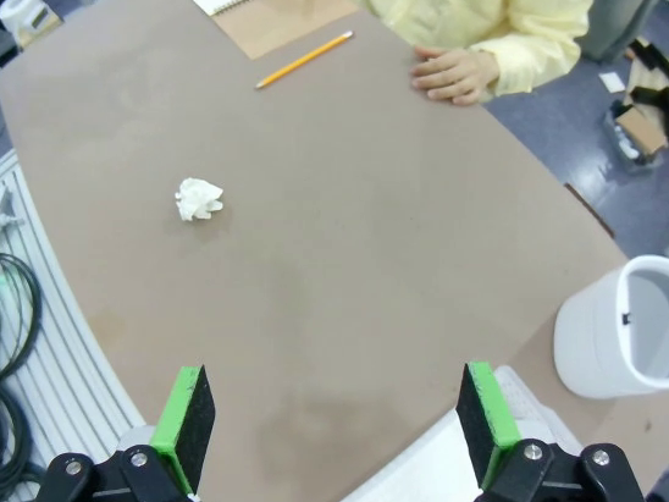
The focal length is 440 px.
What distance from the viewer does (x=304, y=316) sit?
48.4 cm

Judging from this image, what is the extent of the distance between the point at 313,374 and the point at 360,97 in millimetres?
374

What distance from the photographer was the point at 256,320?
0.48m

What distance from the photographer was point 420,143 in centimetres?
56.5

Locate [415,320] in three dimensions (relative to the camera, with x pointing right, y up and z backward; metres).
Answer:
(0.090, -0.077, -0.484)

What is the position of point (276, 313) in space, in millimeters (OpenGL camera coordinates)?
(-64, -69, -484)

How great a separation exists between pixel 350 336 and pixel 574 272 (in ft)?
0.97

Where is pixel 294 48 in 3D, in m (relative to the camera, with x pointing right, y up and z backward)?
(-0.061, 0.307, -0.624)

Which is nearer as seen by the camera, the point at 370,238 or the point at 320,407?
the point at 320,407

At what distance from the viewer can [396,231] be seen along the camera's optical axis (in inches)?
20.50

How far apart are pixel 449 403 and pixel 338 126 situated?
372mm

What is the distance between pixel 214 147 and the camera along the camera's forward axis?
0.56 m

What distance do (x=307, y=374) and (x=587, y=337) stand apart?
0.30 m

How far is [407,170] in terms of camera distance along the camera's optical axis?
1.805 ft

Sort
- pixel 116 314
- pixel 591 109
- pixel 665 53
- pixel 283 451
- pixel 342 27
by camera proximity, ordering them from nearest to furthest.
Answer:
pixel 283 451 < pixel 116 314 < pixel 342 27 < pixel 591 109 < pixel 665 53

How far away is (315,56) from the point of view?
61.6 centimetres

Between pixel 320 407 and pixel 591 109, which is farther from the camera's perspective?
pixel 591 109

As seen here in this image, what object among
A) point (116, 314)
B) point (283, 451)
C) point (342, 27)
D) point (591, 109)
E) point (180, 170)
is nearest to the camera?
point (283, 451)

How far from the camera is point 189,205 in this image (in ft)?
1.62

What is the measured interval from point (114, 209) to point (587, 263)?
0.62 meters

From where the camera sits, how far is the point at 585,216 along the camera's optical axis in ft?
1.75

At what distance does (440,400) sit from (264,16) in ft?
2.04
